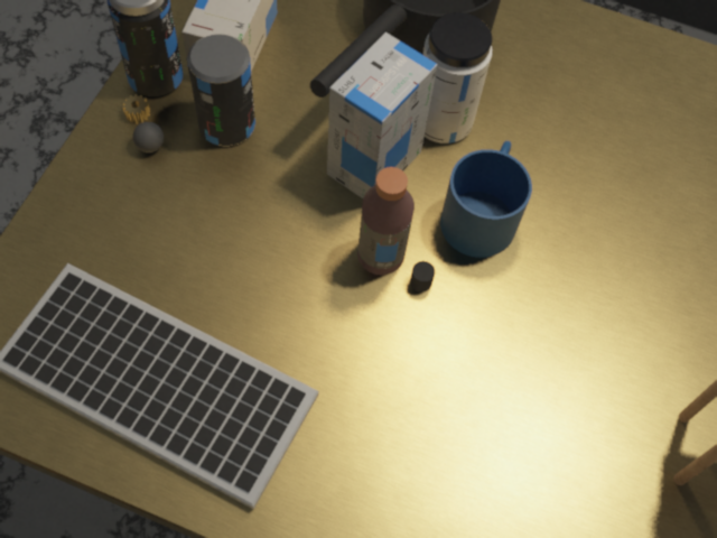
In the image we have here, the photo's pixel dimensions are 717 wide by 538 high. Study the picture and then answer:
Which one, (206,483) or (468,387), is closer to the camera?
(206,483)

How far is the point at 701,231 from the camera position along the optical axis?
1.049 metres

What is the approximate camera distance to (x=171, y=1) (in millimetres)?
1168

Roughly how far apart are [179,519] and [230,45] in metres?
0.487

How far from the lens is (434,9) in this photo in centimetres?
117.8

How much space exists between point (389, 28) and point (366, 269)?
0.274 metres

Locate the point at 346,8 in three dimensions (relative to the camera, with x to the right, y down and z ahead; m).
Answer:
(-0.015, -0.331, 1.177)

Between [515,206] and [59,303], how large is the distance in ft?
1.631

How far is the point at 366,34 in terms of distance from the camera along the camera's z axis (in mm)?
1019

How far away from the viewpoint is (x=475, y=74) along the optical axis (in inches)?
38.51

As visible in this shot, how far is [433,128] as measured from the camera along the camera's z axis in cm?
106.2

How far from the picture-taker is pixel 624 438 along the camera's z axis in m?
0.931

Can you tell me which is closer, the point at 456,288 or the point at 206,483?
the point at 206,483

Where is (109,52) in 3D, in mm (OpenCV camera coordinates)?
(-556, -483, 2066)

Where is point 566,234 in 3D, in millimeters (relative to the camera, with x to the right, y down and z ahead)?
(233, -38, 1038)

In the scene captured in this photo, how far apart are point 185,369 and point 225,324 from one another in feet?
0.227

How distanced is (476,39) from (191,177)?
1.151 feet

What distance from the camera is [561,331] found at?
98.3 cm

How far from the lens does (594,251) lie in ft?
3.379

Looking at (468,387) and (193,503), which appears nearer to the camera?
(193,503)

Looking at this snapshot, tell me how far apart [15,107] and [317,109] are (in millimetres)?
1129
